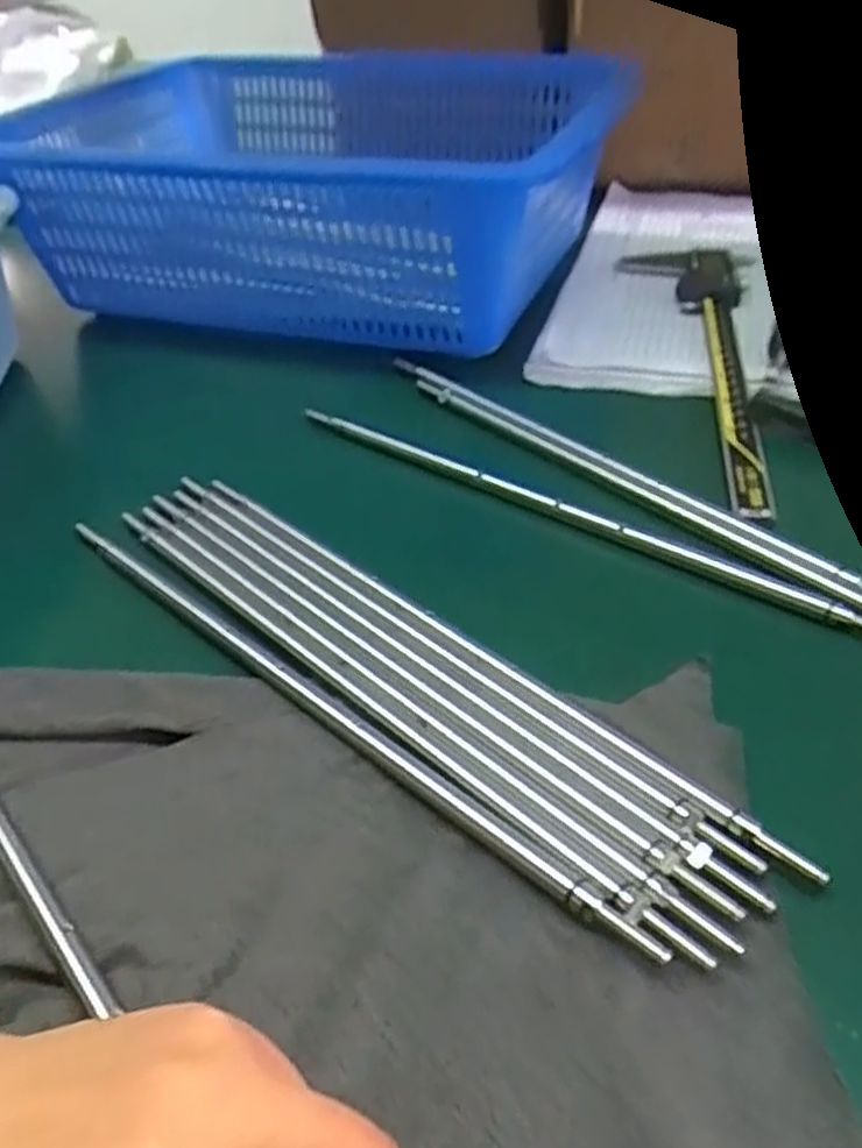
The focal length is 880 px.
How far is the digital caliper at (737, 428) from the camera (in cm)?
45.3
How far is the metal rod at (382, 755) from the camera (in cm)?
28.5
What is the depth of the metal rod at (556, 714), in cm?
30.1
